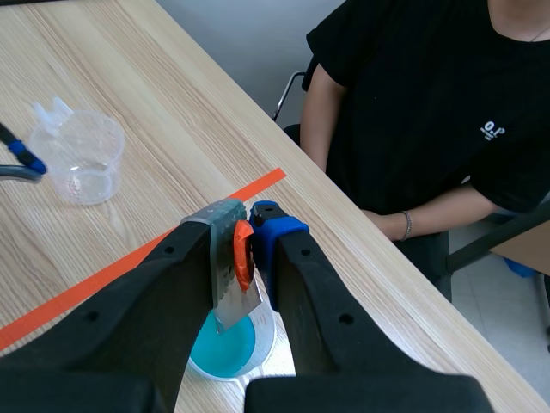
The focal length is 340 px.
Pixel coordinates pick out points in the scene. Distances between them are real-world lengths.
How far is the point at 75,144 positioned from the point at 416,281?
0.522 m

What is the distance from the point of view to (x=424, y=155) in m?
0.649

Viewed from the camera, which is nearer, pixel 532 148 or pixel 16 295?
pixel 16 295

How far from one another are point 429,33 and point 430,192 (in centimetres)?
30.7

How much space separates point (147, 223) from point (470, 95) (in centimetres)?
55.5

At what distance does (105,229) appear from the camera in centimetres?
41.8

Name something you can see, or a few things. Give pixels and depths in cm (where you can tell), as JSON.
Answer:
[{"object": "strip", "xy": [228, 275]}, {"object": "blue cup", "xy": [233, 345], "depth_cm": 38.1}]

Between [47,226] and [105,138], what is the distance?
0.414 feet

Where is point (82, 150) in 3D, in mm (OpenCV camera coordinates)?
(-260, -72, 438)

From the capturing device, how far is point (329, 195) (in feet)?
1.830

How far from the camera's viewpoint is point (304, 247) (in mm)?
94

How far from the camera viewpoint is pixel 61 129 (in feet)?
1.301

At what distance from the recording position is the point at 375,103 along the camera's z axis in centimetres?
65.3

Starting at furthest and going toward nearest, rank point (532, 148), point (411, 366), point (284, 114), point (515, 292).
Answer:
point (515, 292) → point (284, 114) → point (532, 148) → point (411, 366)

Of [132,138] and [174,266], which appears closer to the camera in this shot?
[174,266]

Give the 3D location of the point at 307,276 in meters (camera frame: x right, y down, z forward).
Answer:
(0.006, 0.017, 0.079)

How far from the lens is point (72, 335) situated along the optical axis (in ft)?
0.192

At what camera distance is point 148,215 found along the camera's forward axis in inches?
17.51
